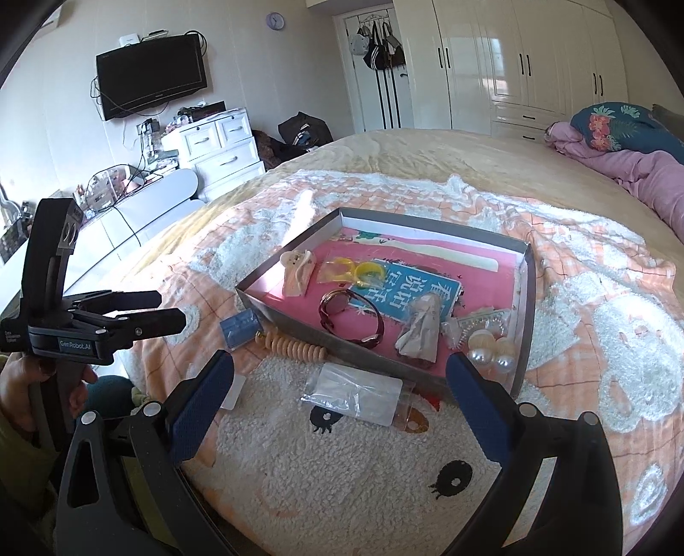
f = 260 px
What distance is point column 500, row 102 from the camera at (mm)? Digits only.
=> 1669
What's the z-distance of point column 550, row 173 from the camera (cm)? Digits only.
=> 63.0
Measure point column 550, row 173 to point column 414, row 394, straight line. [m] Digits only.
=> 0.921
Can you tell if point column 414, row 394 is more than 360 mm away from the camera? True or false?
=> False.
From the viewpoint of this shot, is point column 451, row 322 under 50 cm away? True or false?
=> True.
